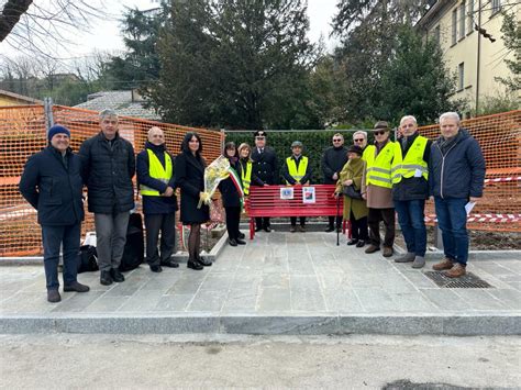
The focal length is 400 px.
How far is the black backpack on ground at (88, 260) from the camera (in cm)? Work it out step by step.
Opposite edges: (88, 244), (88, 271)
True size ≈ 36.1 cm
Apparent size = 271 − 244 = 27 px
Distance from the camera = focal length × true size ÷ apparent size = 400 × 36.1 ÷ 27 = 534.8 cm
